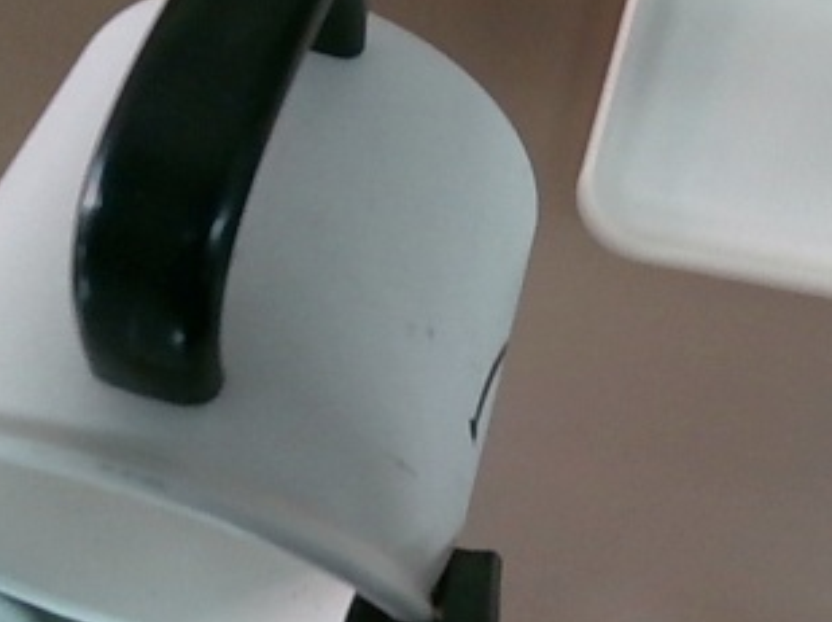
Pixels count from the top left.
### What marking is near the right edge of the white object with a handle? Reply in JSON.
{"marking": "thin dark curved line"}

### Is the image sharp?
No, the image looks somewhat soft and grainy.

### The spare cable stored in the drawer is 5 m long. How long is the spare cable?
The spare cable is 5 m long.

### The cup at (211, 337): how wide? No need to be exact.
It's about 8 cm across.

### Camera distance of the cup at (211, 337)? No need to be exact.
About 11 cm.

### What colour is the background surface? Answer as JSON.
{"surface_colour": "brown"}

